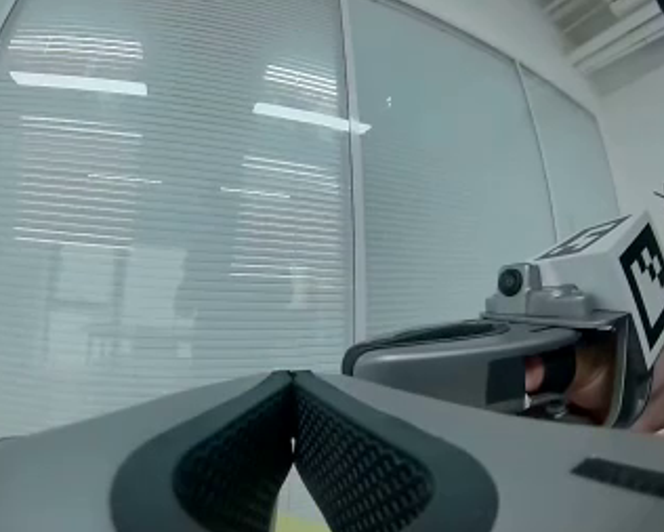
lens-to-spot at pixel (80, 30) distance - 0.566 m
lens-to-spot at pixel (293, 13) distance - 0.858 m
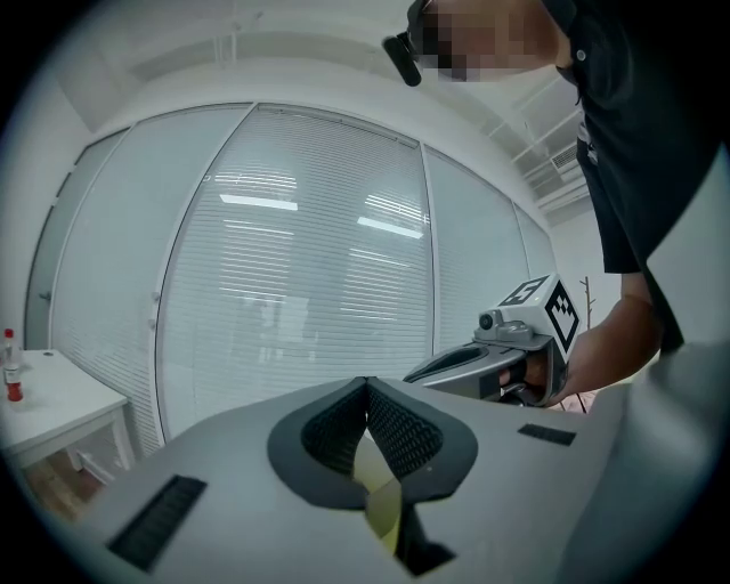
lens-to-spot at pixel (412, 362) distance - 0.670 m
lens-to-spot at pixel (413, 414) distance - 0.064 m
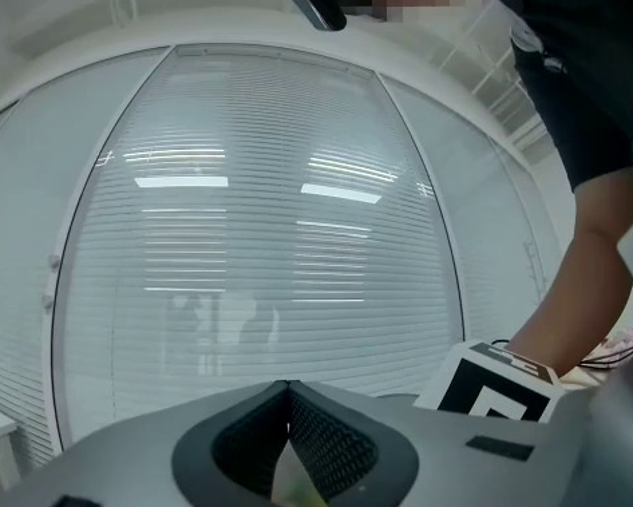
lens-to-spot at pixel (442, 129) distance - 0.907 m
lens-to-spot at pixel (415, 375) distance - 0.453 m
